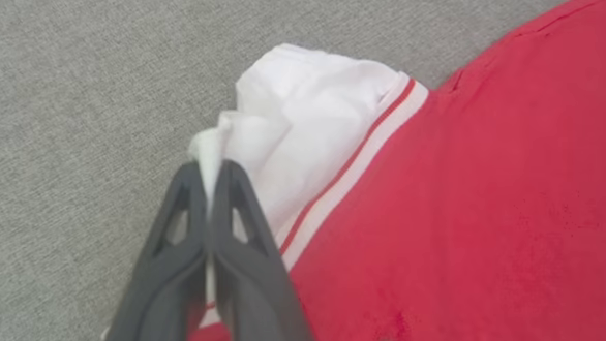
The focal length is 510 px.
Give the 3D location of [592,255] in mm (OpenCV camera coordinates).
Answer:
(126, 37, 244)

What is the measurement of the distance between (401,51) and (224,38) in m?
0.091

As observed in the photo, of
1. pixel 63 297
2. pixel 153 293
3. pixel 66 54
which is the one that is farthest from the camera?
pixel 66 54

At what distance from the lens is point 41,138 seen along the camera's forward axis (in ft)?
0.709

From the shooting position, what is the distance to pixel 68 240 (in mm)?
201

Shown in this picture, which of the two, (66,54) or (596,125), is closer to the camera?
(66,54)

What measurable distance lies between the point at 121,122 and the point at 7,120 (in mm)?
53

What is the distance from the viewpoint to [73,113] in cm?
22.4

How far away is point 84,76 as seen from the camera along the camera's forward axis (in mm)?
232

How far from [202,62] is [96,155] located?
2.72 inches

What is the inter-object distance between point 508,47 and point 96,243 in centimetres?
22.7

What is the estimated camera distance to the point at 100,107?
22.7 cm

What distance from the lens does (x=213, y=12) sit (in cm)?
25.9

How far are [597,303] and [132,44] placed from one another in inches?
9.50

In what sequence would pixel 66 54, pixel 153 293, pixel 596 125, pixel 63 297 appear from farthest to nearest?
pixel 596 125 → pixel 66 54 → pixel 63 297 → pixel 153 293

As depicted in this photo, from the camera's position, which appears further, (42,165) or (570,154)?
(570,154)

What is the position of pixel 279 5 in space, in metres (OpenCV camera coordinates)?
(-0.012, -0.089, 0.268)

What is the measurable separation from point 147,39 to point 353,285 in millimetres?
153

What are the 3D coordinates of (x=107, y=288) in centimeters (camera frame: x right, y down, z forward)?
(-7.8, 4.7, 19.7)

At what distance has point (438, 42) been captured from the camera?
0.903 feet

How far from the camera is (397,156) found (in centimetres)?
24.0

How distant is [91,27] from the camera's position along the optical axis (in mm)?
245
